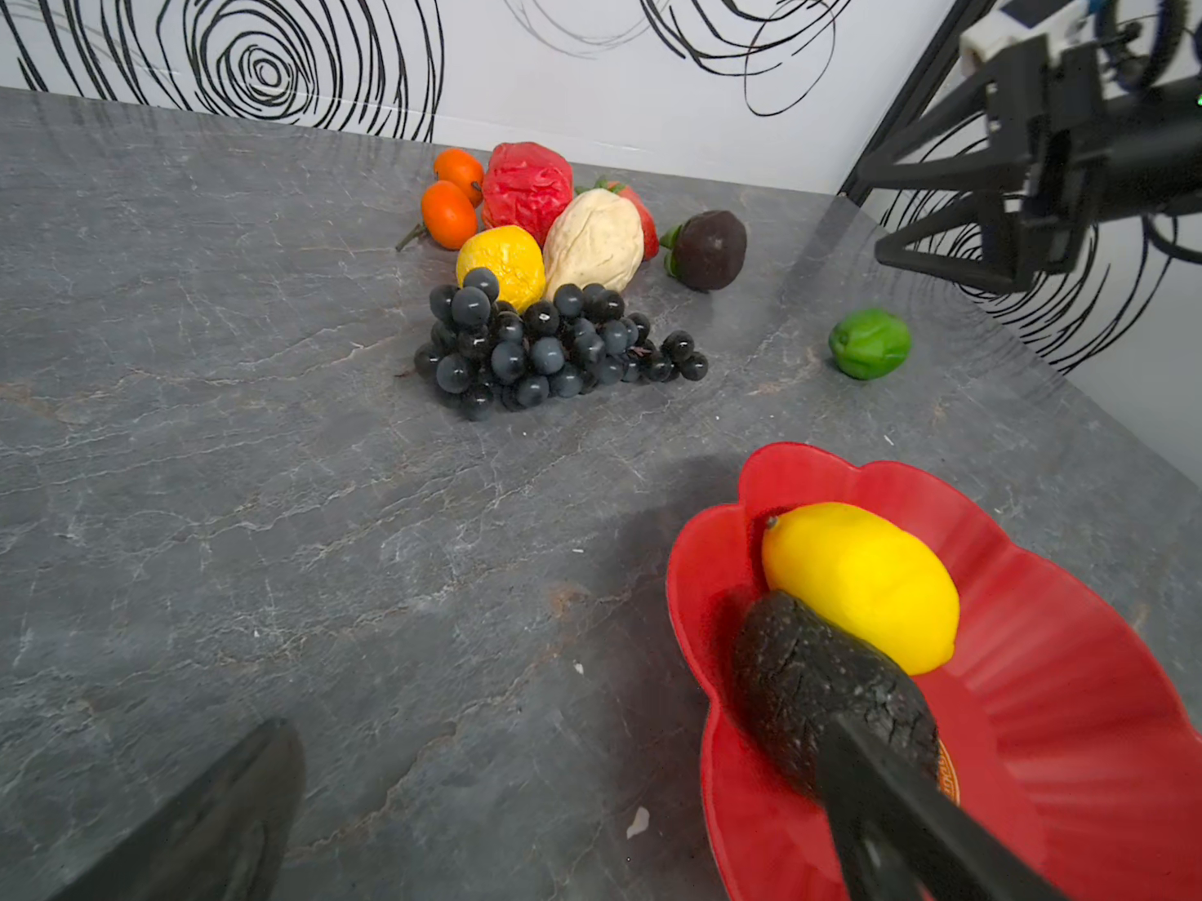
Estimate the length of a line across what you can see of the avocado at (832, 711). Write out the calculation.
True size ≈ 5.4 cm
Edges: (788, 780), (873, 648)
Size in pixels = √((873 - 788)² + (780 - 648)²) = 157 px
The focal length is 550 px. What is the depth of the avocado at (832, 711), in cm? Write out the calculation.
Distance = focal length × true size / size in pixels = 550 × 5.4 / 157 = 18.9 cm
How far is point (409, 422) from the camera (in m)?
0.288
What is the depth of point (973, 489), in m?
0.396
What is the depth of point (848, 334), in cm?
42.9
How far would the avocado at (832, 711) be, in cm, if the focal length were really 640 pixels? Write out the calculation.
Distance = focal length × true size / size in pixels = 640 × 5.4 / 157 = 22.0 cm
